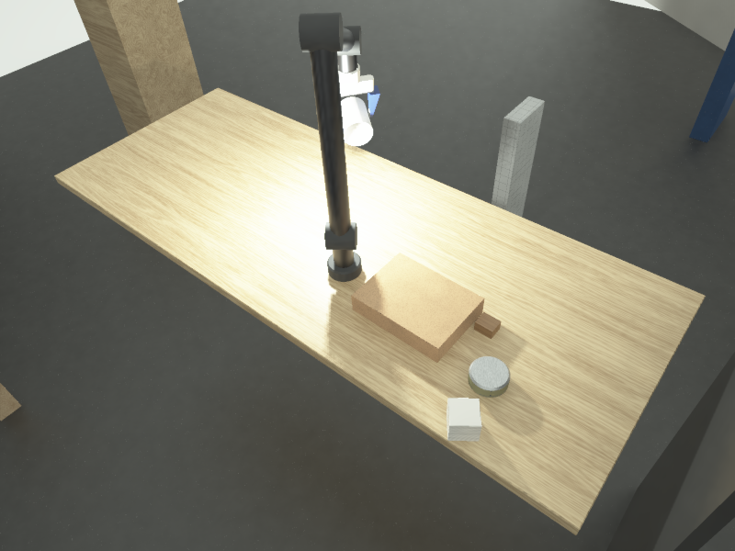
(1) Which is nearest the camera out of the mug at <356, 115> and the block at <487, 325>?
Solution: the block
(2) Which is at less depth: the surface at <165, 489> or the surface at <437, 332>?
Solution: the surface at <437, 332>
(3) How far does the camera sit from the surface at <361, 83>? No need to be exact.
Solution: roughly 1.4 meters
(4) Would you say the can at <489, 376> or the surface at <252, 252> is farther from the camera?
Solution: the surface at <252, 252>
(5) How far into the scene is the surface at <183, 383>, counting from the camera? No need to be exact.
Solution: roughly 2.4 meters
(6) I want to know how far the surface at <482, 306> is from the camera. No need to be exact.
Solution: roughly 1.3 meters
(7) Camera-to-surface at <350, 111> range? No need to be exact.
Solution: roughly 1.5 meters
